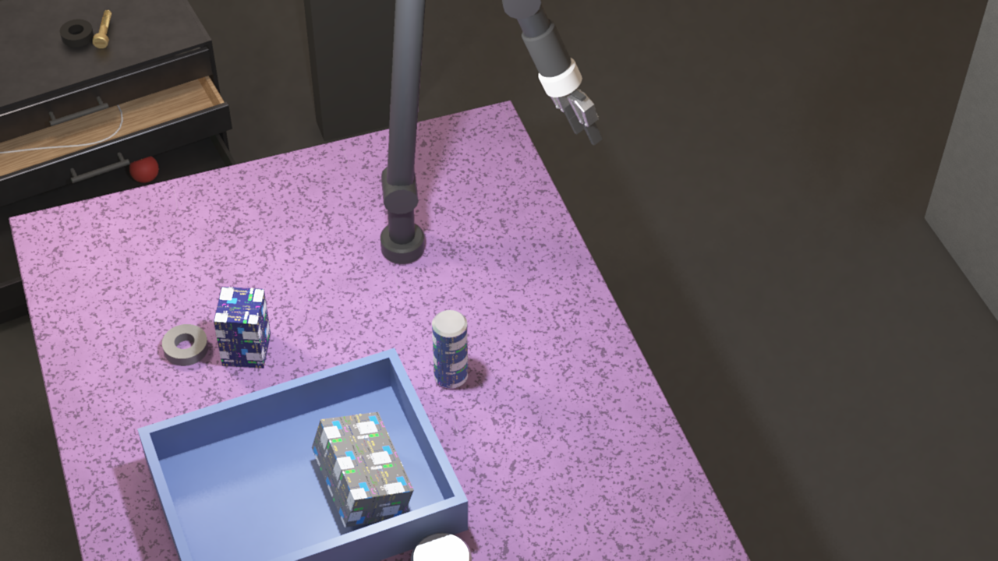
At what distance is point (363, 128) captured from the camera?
381.3 centimetres

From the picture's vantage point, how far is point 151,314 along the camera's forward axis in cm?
265.6

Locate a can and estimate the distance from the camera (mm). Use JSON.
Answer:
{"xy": [450, 348], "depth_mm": 2483}

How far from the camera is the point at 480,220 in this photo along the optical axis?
9.176ft

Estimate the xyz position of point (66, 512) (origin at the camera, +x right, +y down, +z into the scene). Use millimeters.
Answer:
(-821, 440, 3138)

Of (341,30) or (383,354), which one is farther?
(341,30)

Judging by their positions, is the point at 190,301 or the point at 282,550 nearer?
the point at 282,550

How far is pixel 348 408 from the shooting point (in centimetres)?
253.2

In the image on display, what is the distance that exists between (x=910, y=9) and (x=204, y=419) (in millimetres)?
2404

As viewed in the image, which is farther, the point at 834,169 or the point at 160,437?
the point at 834,169

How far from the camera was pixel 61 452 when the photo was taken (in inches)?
97.55

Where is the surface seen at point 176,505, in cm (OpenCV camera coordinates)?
(-47.1, 32.8, 241.4)

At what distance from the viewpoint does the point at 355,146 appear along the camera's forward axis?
2.913 meters

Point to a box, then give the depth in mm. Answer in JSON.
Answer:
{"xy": [362, 469], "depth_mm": 2363}

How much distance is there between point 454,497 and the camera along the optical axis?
2341mm

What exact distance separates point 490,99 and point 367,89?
32.5 cm

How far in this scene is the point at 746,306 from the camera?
3488mm

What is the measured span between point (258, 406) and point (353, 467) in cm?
20.1

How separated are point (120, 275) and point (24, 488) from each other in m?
0.682
